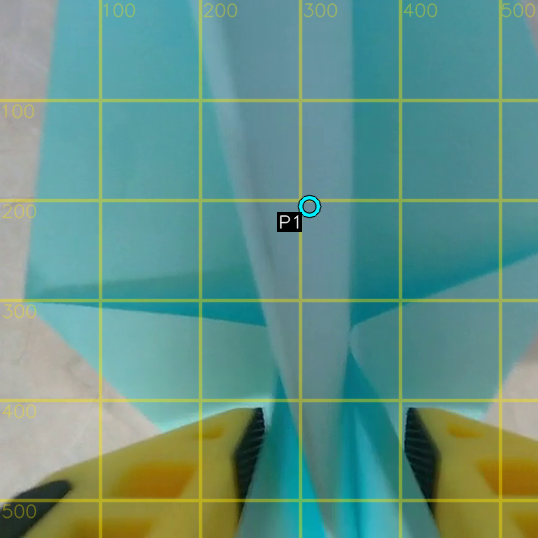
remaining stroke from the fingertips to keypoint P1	2.1cm.
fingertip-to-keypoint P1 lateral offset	Left: 0.5cm.
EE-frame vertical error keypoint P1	Up: 4.0cm.
